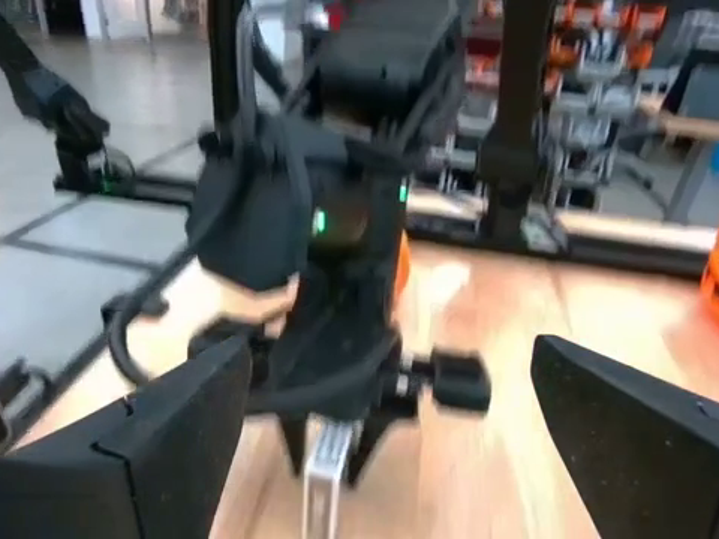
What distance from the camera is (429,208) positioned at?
2.251 ft

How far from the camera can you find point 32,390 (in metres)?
0.354

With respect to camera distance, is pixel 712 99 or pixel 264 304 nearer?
pixel 264 304

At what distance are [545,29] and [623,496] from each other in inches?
18.84

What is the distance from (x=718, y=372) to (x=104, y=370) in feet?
1.765

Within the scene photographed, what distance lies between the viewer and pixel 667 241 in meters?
0.654

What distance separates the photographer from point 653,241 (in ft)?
2.135

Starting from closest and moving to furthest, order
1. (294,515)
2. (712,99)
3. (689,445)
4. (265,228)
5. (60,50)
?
(689,445), (265,228), (294,515), (712,99), (60,50)

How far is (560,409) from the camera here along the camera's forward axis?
9.4 centimetres

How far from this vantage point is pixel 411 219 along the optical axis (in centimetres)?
63.9

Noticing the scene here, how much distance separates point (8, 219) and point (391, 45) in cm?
273.4

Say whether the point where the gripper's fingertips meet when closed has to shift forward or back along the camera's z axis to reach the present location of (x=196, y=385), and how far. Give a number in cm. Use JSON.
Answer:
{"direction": "back", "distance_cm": 3.2}

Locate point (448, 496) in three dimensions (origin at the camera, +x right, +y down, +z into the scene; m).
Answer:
(0.057, 0.146, 0.312)

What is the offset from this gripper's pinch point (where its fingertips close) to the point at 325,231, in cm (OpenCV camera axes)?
(-2.2, -3.6, 10.3)

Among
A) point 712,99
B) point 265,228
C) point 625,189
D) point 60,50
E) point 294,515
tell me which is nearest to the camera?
point 265,228

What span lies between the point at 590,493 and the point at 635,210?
319.6 cm

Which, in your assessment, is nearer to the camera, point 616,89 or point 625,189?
point 616,89

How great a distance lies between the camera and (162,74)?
16.206 ft

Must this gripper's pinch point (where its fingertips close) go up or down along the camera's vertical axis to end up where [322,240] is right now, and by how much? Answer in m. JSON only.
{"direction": "up", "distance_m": 0.032}

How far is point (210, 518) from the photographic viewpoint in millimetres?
83

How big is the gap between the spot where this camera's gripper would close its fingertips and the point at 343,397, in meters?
0.116

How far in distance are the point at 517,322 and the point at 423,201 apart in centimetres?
27.8

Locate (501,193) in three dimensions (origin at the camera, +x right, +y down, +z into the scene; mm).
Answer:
(171, -92, 594)

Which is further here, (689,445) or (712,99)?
(712,99)

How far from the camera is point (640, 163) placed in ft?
11.300

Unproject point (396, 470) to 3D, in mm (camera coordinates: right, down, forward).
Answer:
(24, 136, 326)

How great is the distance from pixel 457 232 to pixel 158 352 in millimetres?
384
